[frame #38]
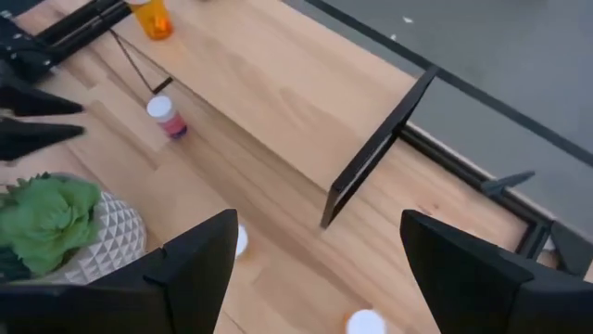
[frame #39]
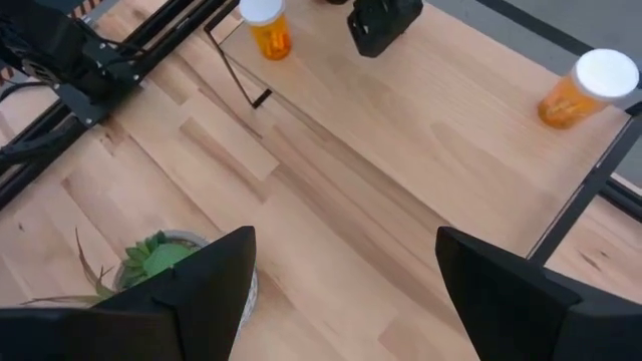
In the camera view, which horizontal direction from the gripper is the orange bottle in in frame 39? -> right
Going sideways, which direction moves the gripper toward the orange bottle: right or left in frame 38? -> left
